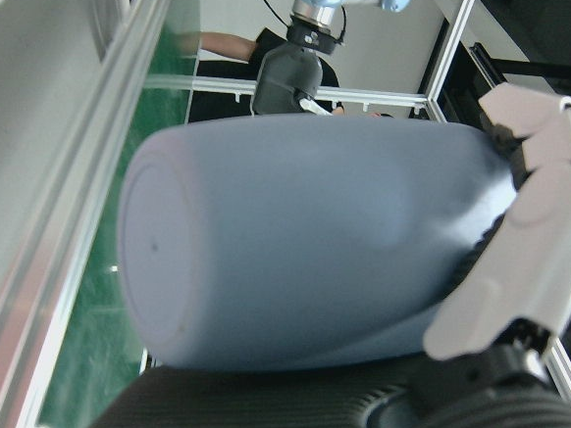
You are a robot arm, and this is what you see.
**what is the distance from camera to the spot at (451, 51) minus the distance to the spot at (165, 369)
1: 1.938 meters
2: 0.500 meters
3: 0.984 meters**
3: 0.984 meters

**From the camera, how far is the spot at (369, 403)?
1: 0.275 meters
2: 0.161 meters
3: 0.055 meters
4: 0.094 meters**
4: 0.094 meters

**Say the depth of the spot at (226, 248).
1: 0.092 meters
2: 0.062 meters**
1: 0.092 meters

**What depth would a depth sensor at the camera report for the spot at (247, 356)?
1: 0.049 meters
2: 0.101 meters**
2: 0.101 meters

